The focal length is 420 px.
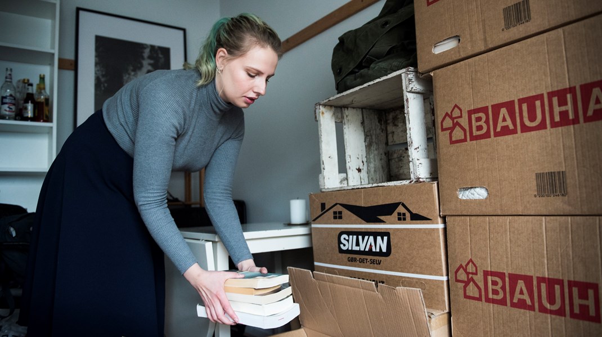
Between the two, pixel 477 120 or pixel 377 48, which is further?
pixel 377 48

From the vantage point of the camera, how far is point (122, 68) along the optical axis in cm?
282

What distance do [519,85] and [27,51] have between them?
2.52 m

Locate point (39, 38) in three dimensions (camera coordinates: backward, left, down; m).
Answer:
(-2.58, 1.61, -0.80)

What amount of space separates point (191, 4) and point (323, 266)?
263 centimetres

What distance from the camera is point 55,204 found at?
106cm

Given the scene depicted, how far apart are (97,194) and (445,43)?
3.04 ft

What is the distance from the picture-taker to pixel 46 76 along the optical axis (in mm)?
2564

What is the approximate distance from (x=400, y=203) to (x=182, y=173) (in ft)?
7.52

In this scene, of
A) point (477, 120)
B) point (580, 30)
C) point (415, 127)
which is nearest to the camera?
point (580, 30)

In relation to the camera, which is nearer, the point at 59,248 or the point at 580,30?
the point at 580,30

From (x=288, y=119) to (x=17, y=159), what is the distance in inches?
62.7

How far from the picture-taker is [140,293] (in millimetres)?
1065

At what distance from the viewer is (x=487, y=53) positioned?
0.89 metres

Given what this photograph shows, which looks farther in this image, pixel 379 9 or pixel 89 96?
pixel 89 96

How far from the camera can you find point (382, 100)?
56.8 inches

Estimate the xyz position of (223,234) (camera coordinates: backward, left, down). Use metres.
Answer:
(-1.19, 0.22, 0.19)

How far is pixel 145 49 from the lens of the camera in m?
2.94

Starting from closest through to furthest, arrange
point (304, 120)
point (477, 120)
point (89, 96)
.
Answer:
point (477, 120), point (304, 120), point (89, 96)

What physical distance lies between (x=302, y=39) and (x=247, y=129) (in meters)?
0.79

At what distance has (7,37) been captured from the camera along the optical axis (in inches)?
98.7

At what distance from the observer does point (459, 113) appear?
951 mm

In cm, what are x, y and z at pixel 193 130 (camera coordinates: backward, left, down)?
(-111, 28, -10)
